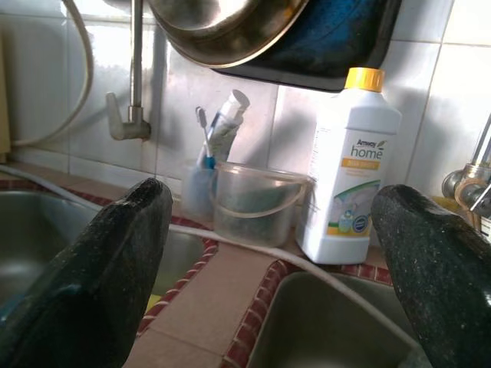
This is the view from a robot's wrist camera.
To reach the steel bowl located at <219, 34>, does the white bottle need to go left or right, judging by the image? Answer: Left.
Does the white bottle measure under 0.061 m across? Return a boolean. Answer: False
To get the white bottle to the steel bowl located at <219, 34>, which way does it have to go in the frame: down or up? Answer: Up.
